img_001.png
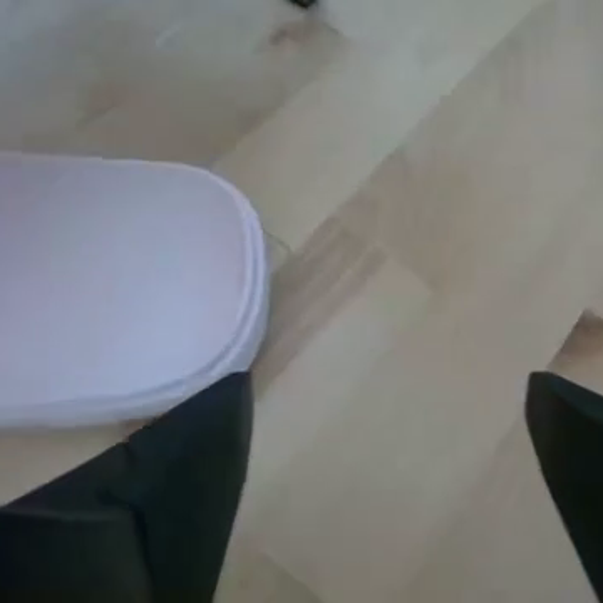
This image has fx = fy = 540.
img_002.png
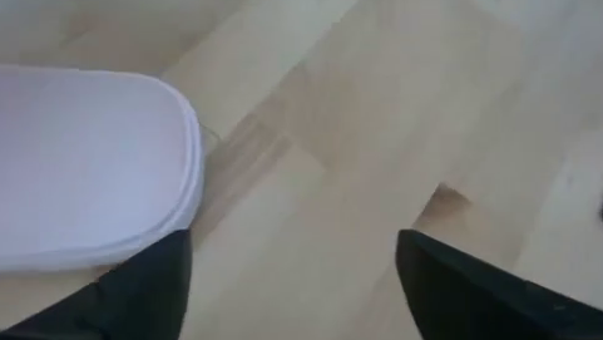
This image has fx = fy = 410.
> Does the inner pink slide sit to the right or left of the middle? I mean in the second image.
left
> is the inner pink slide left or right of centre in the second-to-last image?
left
